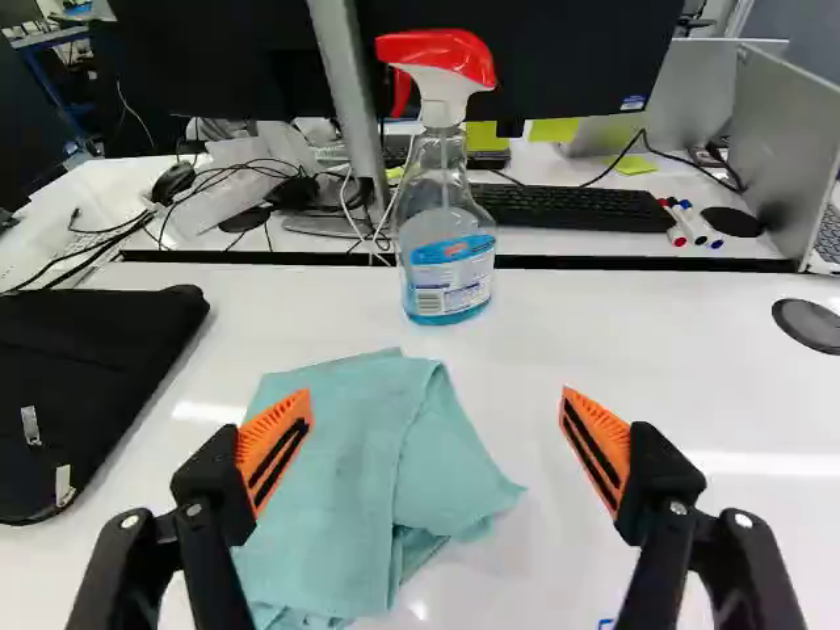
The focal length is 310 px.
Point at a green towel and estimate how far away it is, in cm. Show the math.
Pixel: (391, 475)
Edges: (345, 360), (393, 598)
Size in pixels = √((393 − 345)² + (598 − 360)²) = 243 px
Real size ≈ 20.3 cm
Depth = focal length × real size / size in pixels = 310 × 20.3 / 243 = 25.9 cm
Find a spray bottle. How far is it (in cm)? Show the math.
Pixel: (444, 230)
Edges: (432, 30), (462, 320)
Size in pixels = √((462 − 432)² + (320 − 30)²) = 292 px
Real size ≈ 26.0 cm
Depth = focal length × real size / size in pixels = 310 × 26.0 / 292 = 27.6 cm
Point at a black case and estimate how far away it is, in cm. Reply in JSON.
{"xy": [85, 355], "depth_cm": 31.7}
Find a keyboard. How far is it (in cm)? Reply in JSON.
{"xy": [523, 206], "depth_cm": 50.2}
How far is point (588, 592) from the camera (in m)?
0.216
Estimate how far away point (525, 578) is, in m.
0.224
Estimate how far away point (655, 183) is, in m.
0.587
